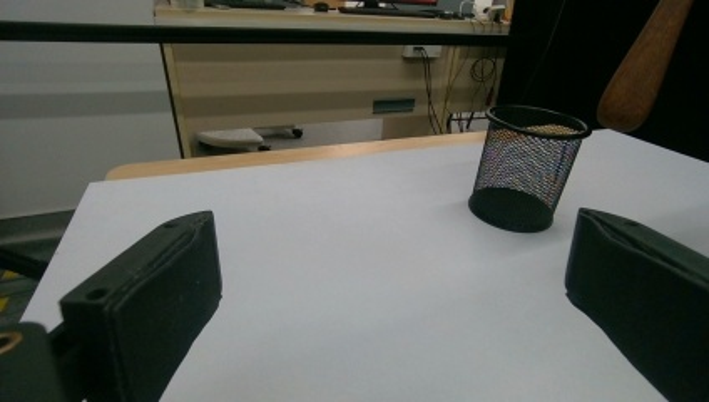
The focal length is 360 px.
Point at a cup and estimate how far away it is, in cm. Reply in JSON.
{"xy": [535, 136], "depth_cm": 29.7}
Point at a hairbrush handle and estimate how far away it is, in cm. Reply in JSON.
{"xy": [629, 96], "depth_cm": 24.6}
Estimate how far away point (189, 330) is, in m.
0.07
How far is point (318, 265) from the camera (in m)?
0.28
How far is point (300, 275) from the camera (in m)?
0.27
